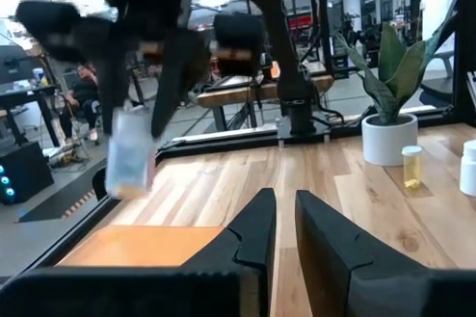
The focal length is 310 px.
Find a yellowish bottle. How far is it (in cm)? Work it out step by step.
Location: (412, 150)
Endpoints: (412, 145), (412, 189)
Apparent size = 189 - 145 = 44 px
Actual size ≈ 6.8 cm
Distance = focal length × actual size / apparent size = 310 × 6.8 / 44 = 47.9 cm
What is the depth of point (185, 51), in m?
0.250
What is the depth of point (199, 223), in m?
0.506
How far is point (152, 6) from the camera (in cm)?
24.1
